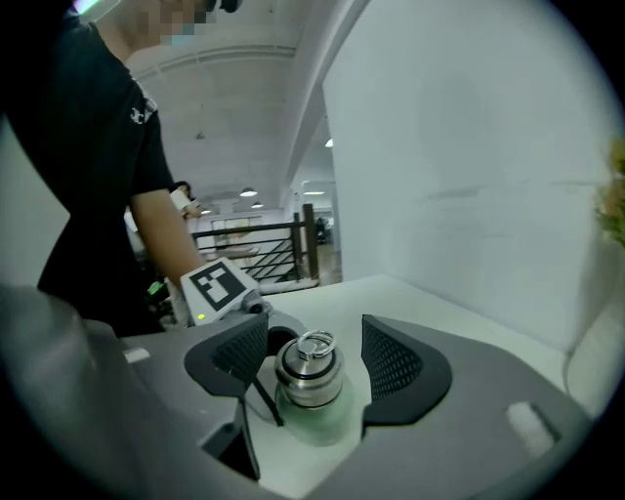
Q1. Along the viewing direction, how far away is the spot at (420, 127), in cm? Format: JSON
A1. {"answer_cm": 30.3}

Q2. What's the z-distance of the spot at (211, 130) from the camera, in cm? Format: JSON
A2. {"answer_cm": 229.6}

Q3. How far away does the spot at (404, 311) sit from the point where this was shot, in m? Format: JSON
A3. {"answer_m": 0.324}

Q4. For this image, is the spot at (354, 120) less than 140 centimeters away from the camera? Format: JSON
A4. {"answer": true}

